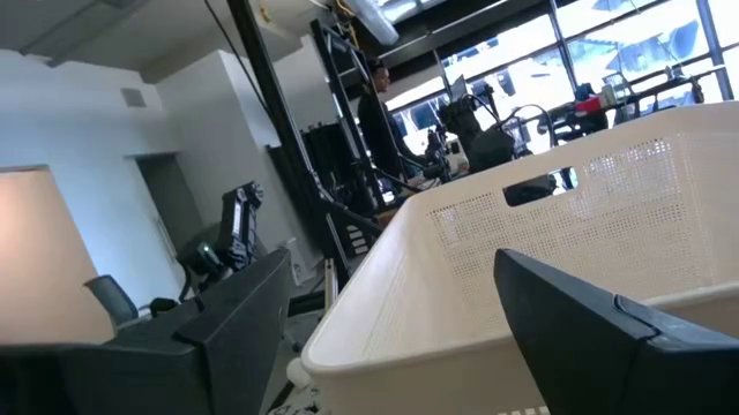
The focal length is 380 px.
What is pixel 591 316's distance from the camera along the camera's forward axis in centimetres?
6.9

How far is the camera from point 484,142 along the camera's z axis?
59.0 cm

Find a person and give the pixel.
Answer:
(375,110)

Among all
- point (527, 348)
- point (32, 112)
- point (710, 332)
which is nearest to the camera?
point (710, 332)

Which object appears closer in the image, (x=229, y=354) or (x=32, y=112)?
(x=229, y=354)

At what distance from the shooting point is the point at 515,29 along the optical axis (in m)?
3.965

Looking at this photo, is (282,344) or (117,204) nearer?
(282,344)

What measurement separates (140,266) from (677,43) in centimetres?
547.5

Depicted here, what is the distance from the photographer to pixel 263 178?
3773mm

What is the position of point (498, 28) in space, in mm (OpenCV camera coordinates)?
(1395, -1935, 4005)

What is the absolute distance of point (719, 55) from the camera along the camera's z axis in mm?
3408

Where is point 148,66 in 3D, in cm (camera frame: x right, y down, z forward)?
(-236.1, -152.3, 398.8)

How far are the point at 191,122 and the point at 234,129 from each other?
0.550 meters

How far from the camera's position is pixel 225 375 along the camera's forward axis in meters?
0.066

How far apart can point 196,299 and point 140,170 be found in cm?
420.8

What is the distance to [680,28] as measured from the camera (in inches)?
140.94

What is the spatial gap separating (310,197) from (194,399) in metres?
0.710

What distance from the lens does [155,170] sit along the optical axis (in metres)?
3.809
